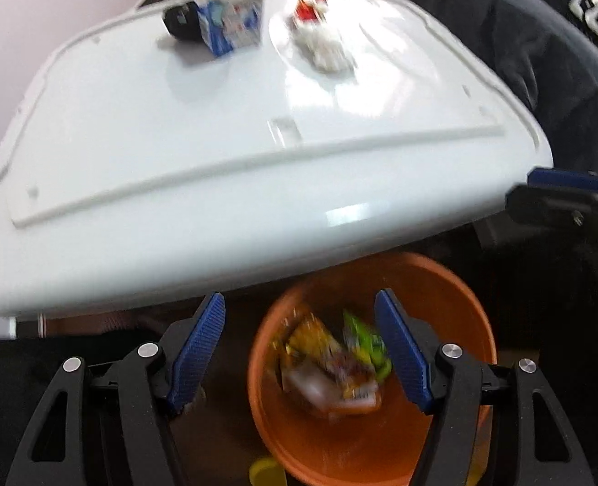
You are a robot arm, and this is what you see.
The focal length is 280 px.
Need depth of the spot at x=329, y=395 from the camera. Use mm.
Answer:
Roughly 378 mm from the viewpoint.
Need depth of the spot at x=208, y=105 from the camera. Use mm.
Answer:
Roughly 204 mm from the viewpoint.
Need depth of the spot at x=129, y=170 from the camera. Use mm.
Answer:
Roughly 172 mm from the viewpoint.
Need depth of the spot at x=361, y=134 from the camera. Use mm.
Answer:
Roughly 201 mm from the viewpoint.
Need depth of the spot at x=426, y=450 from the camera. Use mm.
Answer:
Roughly 46 mm from the viewpoint.
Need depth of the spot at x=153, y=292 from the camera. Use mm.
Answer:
Roughly 150 mm from the viewpoint.
